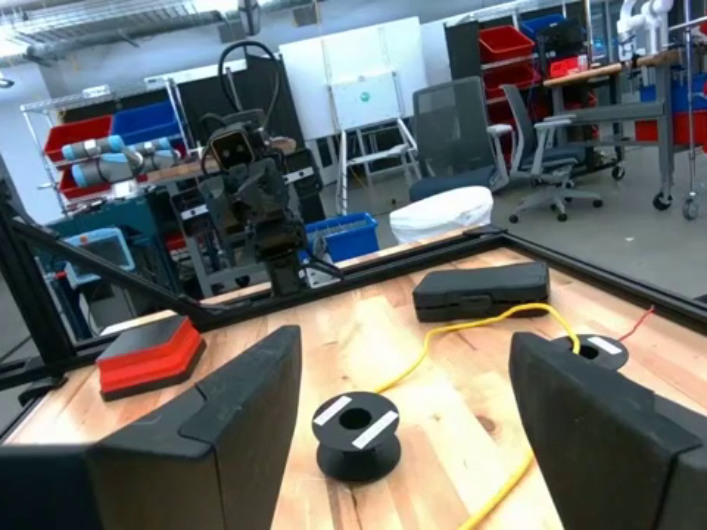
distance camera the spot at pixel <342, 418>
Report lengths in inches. 14.7 inches or so.
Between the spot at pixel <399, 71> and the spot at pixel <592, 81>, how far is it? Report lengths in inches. 72.4 inches or so.
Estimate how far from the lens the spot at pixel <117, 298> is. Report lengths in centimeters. The camera is 262.3 centimeters from the spot at pixel <117, 298>.
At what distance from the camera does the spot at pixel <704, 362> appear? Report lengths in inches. Close to 15.3 inches.
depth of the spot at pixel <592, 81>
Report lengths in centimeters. Depth: 369.4 centimeters.
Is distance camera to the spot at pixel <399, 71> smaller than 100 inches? no
